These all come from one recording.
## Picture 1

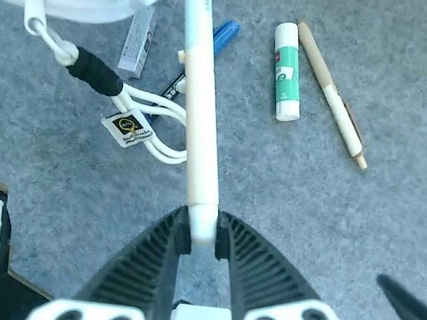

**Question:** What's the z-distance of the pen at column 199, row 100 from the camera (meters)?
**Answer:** About 0.128 meters.

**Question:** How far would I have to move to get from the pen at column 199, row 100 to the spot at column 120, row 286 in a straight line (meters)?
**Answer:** About 0.077 meters.

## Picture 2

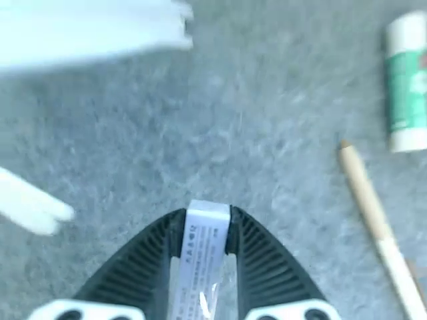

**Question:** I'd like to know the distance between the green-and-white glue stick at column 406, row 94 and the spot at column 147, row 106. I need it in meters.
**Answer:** About 0.172 meters.

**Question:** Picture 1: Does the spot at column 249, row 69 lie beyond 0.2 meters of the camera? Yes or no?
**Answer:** Yes.

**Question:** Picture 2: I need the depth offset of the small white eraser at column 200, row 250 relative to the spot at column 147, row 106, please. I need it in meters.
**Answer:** About -0.095 meters.

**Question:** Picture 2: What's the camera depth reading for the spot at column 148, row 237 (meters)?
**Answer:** About 0.106 meters.

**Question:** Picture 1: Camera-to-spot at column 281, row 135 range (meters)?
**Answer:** About 0.262 meters.

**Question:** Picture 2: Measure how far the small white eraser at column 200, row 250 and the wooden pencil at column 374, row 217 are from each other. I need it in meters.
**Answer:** About 0.133 meters.

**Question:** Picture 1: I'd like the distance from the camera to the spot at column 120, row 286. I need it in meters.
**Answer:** About 0.084 meters.

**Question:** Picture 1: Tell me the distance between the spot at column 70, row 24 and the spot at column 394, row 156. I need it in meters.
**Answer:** About 0.307 meters.

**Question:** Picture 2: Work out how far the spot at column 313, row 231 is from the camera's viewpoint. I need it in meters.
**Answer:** About 0.203 meters.

